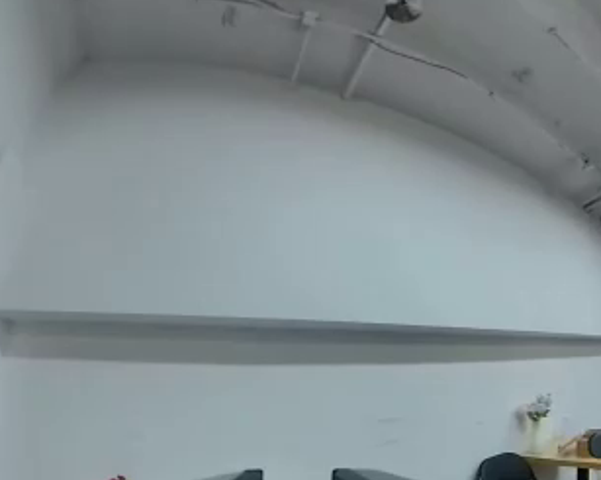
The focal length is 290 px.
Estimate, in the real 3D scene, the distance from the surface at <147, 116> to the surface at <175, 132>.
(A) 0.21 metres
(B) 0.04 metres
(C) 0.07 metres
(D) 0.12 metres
(A) 0.21 metres
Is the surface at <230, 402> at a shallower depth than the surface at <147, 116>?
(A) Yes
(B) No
(A) Yes
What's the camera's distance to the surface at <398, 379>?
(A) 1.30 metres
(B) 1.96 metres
(A) 1.30 metres
